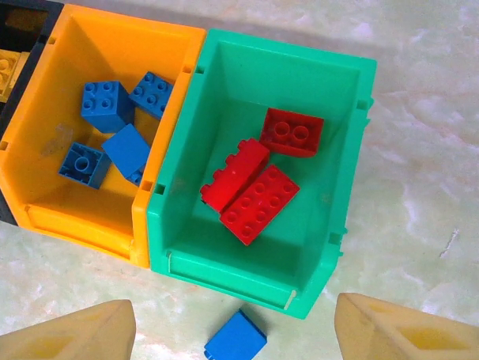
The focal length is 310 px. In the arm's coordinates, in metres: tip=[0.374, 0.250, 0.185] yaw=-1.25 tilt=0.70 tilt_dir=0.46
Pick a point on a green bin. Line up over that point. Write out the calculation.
Green bin: pixel (226, 269)
Going straight down, the gripper lands at: (254, 288)
Gap right in the image: about -0.020 m
Gap up in the image: about 0.014 m
Image right, in the arm's axes = (cos(yaw), sin(yaw)) = (cos(-1.25), sin(-1.25)) = (0.315, -0.949)
Image up, in the arm's axes = (-sin(yaw), cos(yaw)) = (0.949, 0.315)
Move = gap right * image right + gap up * image up = -0.020 * (0.315, -0.949) + 0.014 * (0.949, 0.315) = (0.007, 0.023) m
Target = tip + move = (0.374, 0.250) + (0.007, 0.023) = (0.381, 0.273) m
Length of the move = sqrt(0.007^2 + 0.023^2) = 0.024 m
Lined up to begin with (within 0.02 m)? 0.024 >= 0.02, so no
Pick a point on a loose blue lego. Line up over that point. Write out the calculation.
Loose blue lego: pixel (236, 342)
Going straight down, the gripper lands at: (254, 288)
Gap right in the image: about -0.017 m
Gap up in the image: about -0.041 m
Image right, in the arm's axes = (cos(yaw), sin(yaw)) = (cos(-1.25), sin(-1.25)) = (0.315, -0.949)
Image up, in the arm's axes = (-sin(yaw), cos(yaw)) = (0.949, 0.315)
Move = gap right * image right + gap up * image up = -0.017 * (0.315, -0.949) + (-0.041) * (0.949, 0.315) = (-0.044, 0.003) m
Target = tip + move = (0.374, 0.250) + (-0.044, 0.003) = (0.330, 0.253) m
Length of the move = sqrt((-0.044)^2 + 0.003^2) = 0.044 m
Lined up to begin with (within 0.02 m)? 0.044 >= 0.02, so no
